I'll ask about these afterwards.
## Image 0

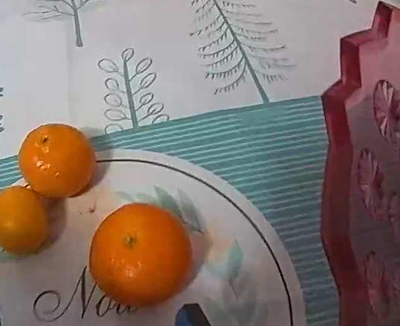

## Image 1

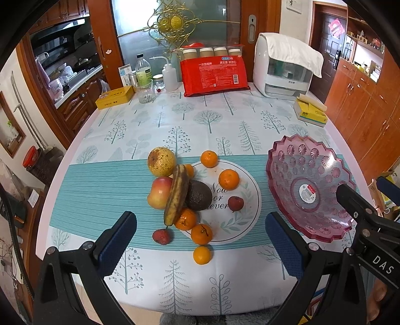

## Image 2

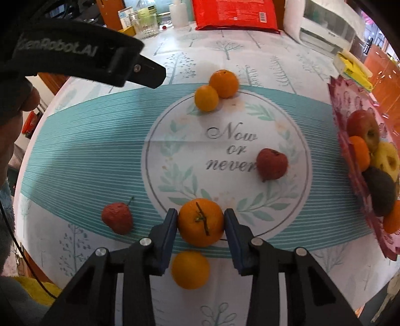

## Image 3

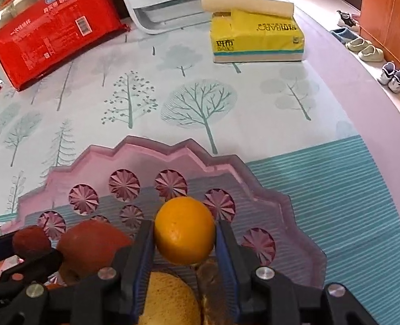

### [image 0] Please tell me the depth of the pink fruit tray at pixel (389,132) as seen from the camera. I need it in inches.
6.6 inches

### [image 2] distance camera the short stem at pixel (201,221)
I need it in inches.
4.2 inches

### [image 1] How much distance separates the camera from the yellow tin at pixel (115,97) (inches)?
22.8 inches

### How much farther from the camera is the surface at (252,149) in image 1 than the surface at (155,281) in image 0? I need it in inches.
10.0 inches

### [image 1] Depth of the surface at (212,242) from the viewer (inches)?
10.7 inches

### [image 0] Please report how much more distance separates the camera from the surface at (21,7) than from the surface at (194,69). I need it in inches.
2.4 inches

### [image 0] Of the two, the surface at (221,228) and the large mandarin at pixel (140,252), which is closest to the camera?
The large mandarin at pixel (140,252)

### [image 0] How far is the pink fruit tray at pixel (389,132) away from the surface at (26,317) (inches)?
7.9 inches

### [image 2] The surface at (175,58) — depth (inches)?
9.8 inches

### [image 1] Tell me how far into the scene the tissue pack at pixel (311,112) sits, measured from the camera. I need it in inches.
17.5 inches

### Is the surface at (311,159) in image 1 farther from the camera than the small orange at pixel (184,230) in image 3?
Yes

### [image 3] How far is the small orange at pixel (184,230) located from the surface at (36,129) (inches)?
14.5 inches

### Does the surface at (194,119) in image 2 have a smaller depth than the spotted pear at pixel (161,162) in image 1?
Yes

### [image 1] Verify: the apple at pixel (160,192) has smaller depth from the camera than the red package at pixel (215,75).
Yes

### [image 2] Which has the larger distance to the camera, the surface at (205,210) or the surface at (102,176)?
The surface at (102,176)

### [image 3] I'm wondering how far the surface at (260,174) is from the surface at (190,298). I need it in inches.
5.5 inches

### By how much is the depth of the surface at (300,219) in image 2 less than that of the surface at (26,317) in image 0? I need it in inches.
1.4 inches

